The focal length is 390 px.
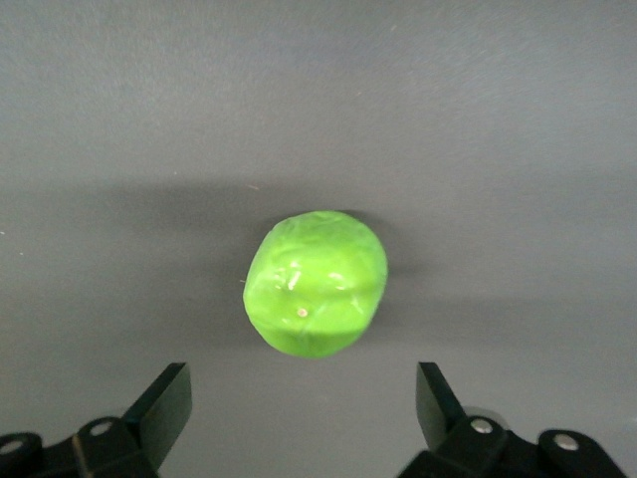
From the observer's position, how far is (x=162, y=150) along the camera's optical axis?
226 mm

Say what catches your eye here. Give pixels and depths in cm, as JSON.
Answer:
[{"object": "apple", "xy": [317, 283], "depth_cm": 16.9}]

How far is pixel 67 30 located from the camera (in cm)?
21.0

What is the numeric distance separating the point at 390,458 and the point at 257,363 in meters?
0.12

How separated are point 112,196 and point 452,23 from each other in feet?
0.71

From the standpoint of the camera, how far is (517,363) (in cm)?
25.5

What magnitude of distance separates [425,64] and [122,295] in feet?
0.77

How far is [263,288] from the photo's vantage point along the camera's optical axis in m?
0.18

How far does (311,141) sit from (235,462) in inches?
9.67

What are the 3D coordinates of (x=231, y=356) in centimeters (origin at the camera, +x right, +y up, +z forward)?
(-6.2, -8.0, 26.5)

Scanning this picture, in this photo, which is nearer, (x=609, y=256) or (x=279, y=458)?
(x=609, y=256)

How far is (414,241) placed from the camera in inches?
9.22

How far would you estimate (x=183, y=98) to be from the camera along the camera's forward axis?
21.7cm

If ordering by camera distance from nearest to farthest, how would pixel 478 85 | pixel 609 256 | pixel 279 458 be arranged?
pixel 478 85 < pixel 609 256 < pixel 279 458

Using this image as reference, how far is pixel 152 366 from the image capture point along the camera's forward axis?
0.27 m

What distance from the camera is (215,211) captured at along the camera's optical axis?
235mm

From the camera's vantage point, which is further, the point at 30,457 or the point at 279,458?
the point at 279,458

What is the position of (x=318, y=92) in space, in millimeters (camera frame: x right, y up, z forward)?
(-1, 82, 212)
